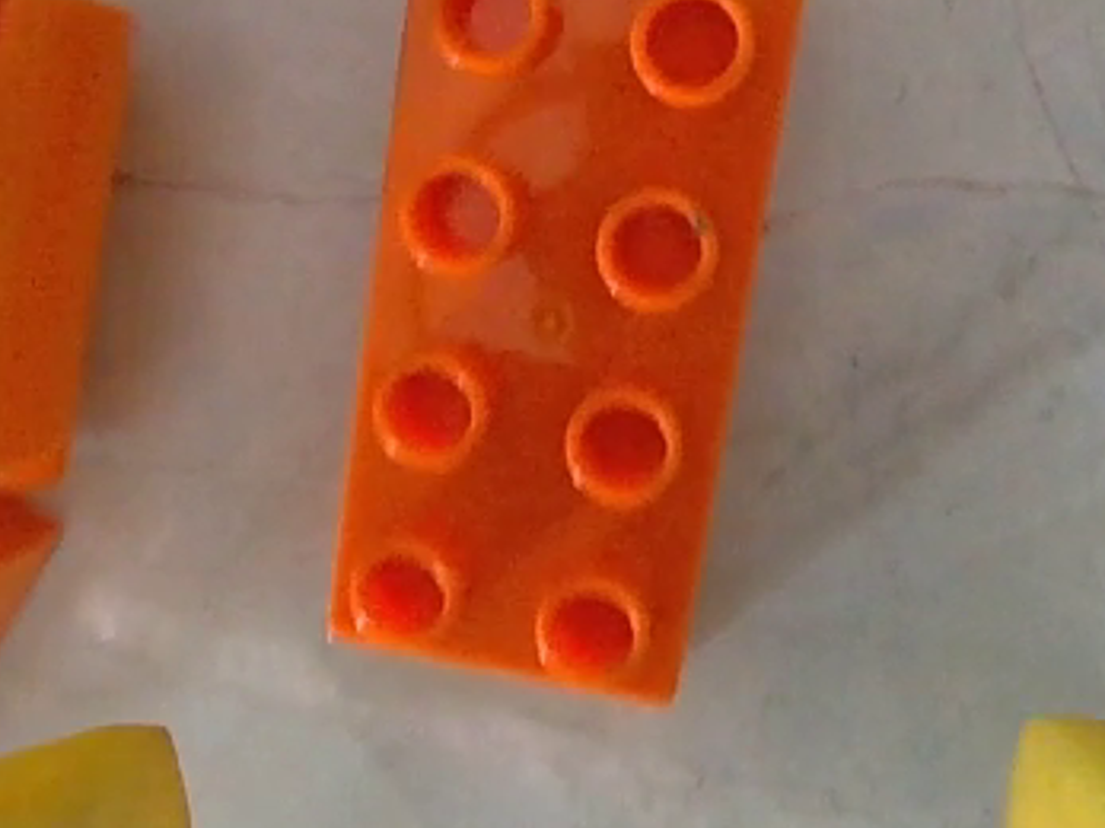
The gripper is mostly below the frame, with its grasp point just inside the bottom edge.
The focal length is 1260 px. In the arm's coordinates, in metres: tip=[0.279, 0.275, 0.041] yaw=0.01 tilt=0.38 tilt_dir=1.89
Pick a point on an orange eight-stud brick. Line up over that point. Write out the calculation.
Orange eight-stud brick: at (562, 307)
Spot straight below the gripper: (608, 715)
Error right in the image ≈ -0.003 m
Error up in the image ≈ 0.035 m
Image right, in the arm's axes = (cos(yaw), sin(yaw)) = (cos(0.01), sin(0.01)) = (1.000, 0.010)
Image up, in the arm's axes = (-sin(yaw), cos(yaw)) = (-0.010, 1.000)
Move = error right × image right + error up × image up = -0.003 × (1.000, 0.010) + 0.035 × (-0.010, 1.000) = (-0.003, 0.035) m
Goal = tip + move = (0.279, 0.275) + (-0.003, 0.035) = (0.276, 0.310) m
Length of the move = √((-0.003)² + 0.035²) = 0.035 m
Lined up before moving (within 0.02 m)? 0.035 ≥ 0.02, so no
